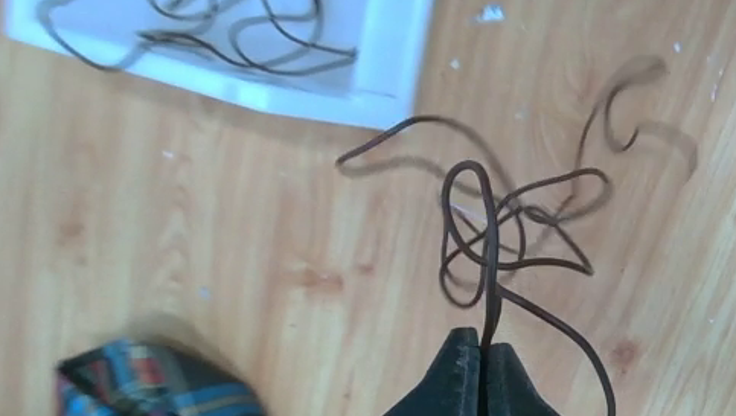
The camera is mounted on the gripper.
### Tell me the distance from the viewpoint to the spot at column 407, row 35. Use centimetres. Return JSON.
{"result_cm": 29.5}

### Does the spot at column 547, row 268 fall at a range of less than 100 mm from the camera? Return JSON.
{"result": false}

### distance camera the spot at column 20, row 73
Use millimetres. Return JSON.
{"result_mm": 456}

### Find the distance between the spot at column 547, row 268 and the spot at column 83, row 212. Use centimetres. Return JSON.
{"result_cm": 29.7}

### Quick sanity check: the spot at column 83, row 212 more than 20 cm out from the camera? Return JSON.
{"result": true}

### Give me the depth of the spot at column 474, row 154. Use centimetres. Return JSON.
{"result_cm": 32.2}

